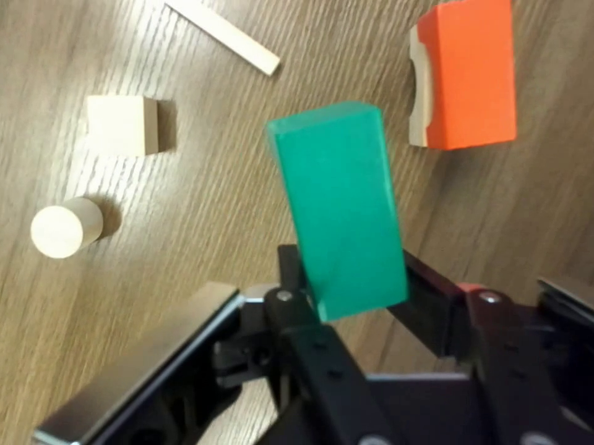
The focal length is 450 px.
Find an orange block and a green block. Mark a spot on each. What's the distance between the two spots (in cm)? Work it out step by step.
Orange block: pixel (474, 74), depth ≈ 19.1 cm
Green block: pixel (336, 204), depth ≈ 13.3 cm
Gap across the image ≈ 8.7 cm
Depth gap = 19.1 - 13.3 = 5.8 cm
Distance = sqrt(gap across the image^2 + depth gap^2) = sqrt(8.7^2 + 5.8^2) = 10.5 cm
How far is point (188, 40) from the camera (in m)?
0.24
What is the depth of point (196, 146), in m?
0.26
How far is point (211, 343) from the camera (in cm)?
11.0
